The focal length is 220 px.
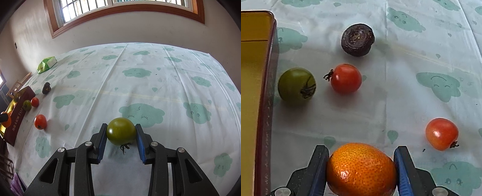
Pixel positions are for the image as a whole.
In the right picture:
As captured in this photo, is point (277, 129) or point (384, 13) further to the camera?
point (384, 13)

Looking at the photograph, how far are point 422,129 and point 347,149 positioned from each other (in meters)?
0.14

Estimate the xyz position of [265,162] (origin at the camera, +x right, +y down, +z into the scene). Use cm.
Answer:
(-7.5, 5.1, 15.2)

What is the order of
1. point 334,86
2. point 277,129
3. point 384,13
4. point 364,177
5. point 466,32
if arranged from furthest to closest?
point 466,32 → point 384,13 → point 334,86 → point 277,129 → point 364,177

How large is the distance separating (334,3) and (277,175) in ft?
0.83

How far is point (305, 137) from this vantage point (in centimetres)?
19.6

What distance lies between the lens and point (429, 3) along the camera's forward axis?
1.214 feet

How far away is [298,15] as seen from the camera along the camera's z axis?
0.911 feet

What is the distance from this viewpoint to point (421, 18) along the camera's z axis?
0.33m

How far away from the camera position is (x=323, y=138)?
0.653ft

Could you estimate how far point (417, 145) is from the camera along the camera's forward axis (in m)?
0.21

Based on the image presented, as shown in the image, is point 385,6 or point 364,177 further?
point 385,6

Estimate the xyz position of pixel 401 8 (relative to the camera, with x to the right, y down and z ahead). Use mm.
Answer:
(67, -149, 336)

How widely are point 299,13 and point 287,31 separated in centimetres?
4.2

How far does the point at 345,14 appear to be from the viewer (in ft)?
0.97

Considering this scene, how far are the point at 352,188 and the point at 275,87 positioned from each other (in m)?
0.16

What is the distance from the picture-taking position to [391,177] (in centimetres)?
9.9
